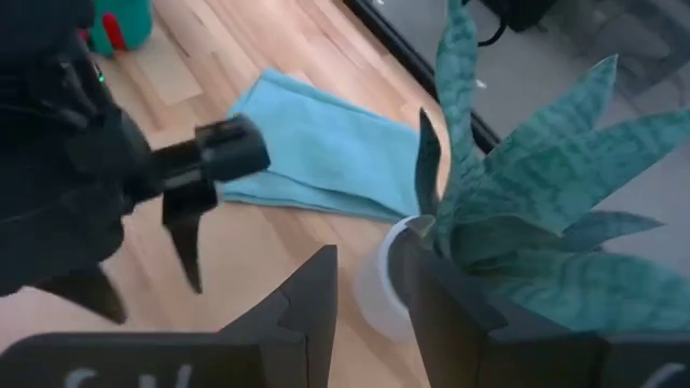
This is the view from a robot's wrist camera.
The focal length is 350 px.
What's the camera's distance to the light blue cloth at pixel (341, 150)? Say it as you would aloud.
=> Thirty-seven centimetres.
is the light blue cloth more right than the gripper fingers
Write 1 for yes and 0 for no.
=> 0
